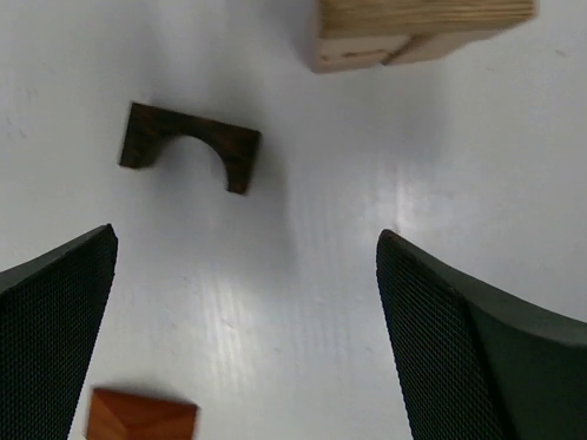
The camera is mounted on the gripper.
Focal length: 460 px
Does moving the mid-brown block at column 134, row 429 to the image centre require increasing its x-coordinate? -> yes
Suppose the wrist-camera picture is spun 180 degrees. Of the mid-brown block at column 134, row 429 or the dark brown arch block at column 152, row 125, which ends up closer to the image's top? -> the mid-brown block
